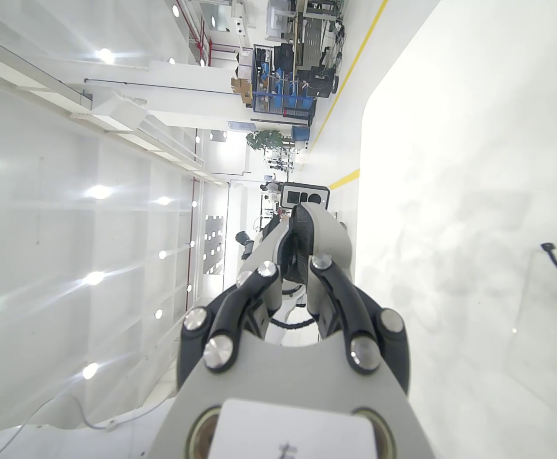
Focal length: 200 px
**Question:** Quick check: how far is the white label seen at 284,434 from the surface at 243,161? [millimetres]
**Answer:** about 7624 mm

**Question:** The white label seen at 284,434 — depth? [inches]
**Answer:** about 1.8 in

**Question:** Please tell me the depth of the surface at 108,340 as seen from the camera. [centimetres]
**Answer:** about 409.6 cm

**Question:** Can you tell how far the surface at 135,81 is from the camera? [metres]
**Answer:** about 4.463 m

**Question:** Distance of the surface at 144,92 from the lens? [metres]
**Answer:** about 4.591 m

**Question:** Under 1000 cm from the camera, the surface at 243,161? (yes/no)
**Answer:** yes

